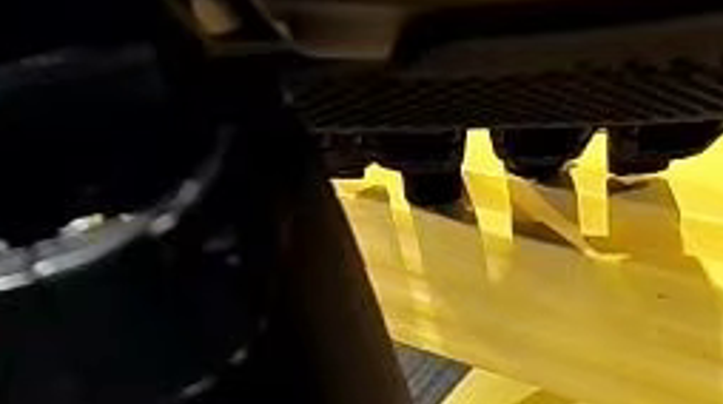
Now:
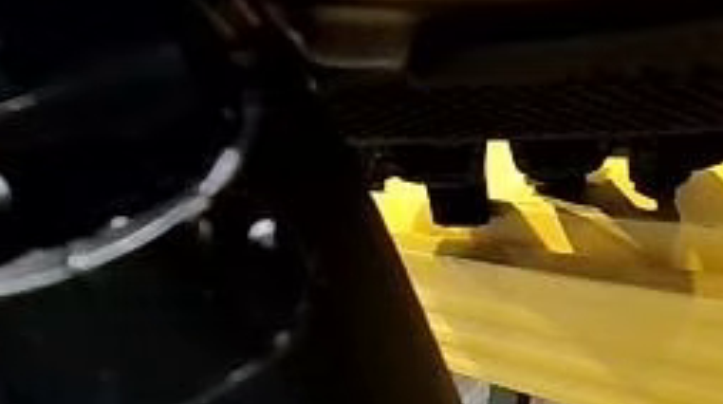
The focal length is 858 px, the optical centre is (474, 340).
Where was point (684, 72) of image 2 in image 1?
on the gripper
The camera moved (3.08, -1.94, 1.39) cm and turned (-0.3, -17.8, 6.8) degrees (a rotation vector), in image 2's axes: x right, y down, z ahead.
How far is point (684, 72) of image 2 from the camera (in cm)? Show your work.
In image 1: it moves with the camera, so can't triangulate
Depth by eye ~ 6.9 cm
